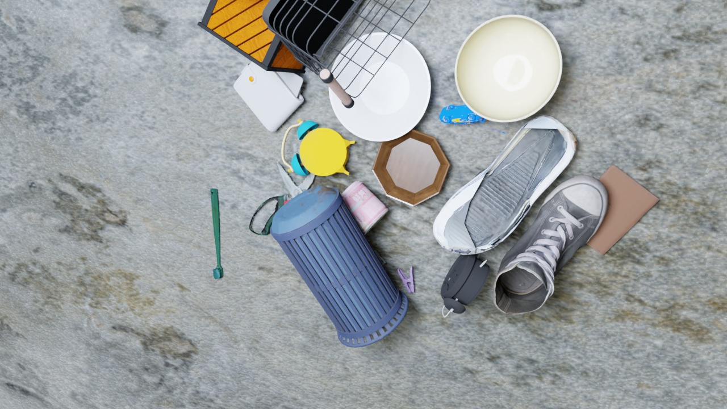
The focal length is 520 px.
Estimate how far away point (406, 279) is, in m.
0.935
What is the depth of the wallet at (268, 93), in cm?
93.1
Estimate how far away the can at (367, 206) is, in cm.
91.4
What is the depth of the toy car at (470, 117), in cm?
84.6
